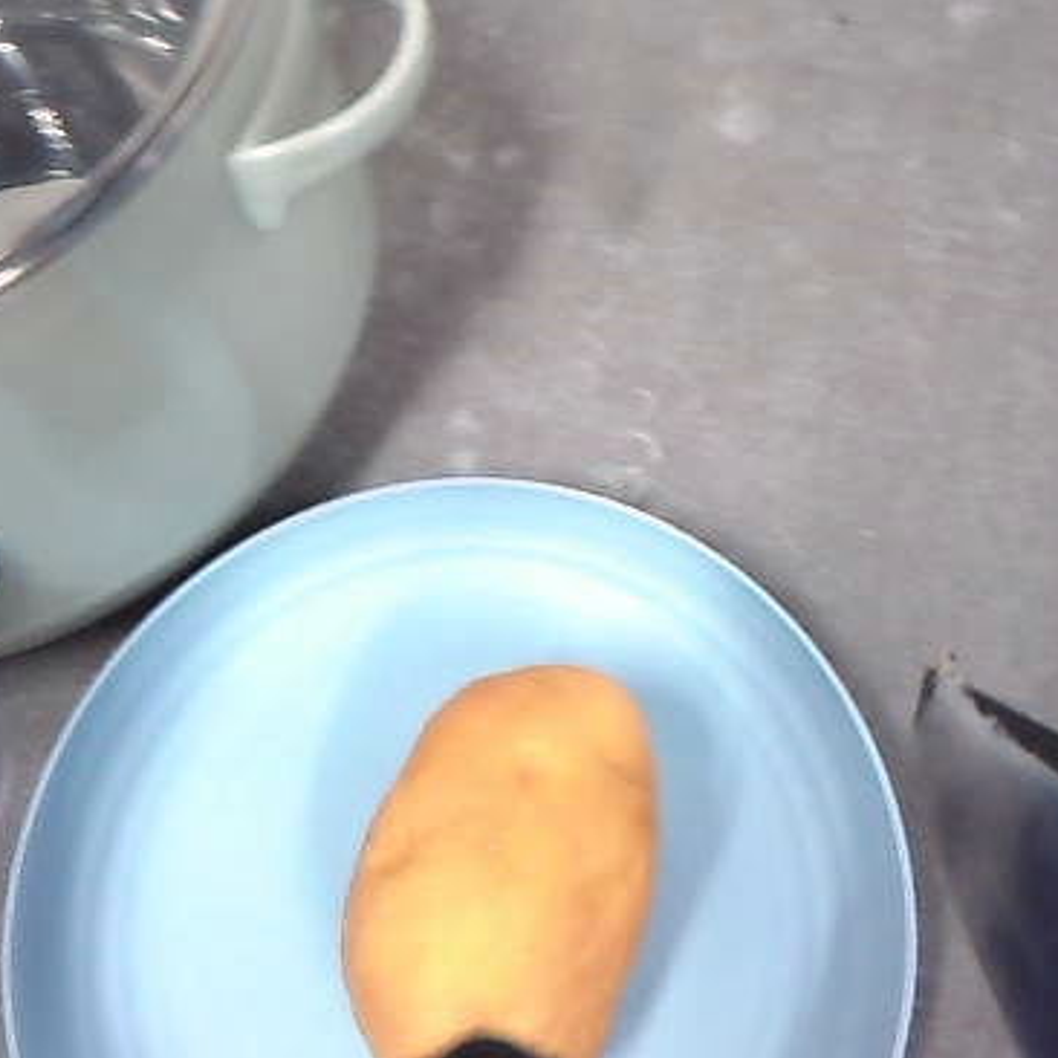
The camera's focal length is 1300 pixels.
The potato @ (507, 862) has a width of 6.2 centimetres.
A string stretched from the plate @ (209, 805) to the potato @ (507, 862) would measure 10.1 centimetres.
From the lens, the potato @ (507, 862) is about 25.5 centimetres away.
